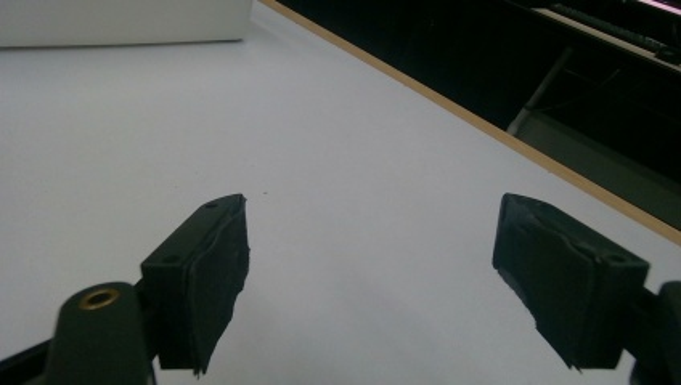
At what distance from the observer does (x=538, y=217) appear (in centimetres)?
8.2

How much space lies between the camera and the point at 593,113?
1511mm

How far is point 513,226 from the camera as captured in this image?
9.0cm

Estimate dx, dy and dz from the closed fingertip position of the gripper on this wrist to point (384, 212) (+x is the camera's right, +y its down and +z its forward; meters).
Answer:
(0.023, 0.008, 0.136)

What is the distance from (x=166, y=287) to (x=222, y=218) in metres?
0.02

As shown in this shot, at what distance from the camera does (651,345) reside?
0.06m

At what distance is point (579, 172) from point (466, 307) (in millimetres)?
1674

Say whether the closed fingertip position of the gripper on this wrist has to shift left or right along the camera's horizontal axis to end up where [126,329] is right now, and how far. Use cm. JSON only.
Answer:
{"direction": "left", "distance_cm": 4.2}

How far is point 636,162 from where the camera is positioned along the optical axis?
1.44 metres

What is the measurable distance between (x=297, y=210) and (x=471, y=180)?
6.90 inches

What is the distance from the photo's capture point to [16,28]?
0.26 meters

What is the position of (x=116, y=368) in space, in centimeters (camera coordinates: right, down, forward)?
(-3.0, 2.4, 4.7)

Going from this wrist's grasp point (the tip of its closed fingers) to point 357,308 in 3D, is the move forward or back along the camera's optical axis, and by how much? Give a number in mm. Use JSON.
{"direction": "forward", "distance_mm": 70}

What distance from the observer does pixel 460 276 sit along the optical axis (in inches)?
8.73

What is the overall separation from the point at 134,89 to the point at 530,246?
11.66 inches

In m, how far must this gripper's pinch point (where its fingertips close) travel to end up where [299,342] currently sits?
0.08

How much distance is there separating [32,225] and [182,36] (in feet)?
0.82

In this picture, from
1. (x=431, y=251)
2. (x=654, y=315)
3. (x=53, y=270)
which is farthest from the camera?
(x=431, y=251)

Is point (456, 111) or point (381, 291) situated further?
point (456, 111)

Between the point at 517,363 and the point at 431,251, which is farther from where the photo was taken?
the point at 431,251

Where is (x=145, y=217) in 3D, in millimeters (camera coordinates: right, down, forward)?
(-104, 14, 187)

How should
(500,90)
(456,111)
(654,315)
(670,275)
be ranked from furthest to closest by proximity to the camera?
1. (500,90)
2. (456,111)
3. (670,275)
4. (654,315)

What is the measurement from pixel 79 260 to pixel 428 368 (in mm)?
171

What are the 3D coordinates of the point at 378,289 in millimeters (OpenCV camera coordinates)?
(22, 55, 196)

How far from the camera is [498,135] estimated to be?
46.9 centimetres

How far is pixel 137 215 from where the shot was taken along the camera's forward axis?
0.19 m

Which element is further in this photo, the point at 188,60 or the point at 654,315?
the point at 188,60
